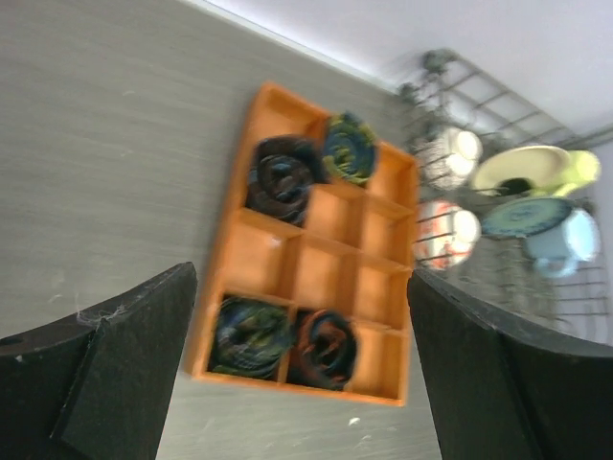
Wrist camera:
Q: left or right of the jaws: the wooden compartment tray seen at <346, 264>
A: right
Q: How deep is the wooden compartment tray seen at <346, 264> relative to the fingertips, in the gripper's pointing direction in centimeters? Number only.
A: 20.0
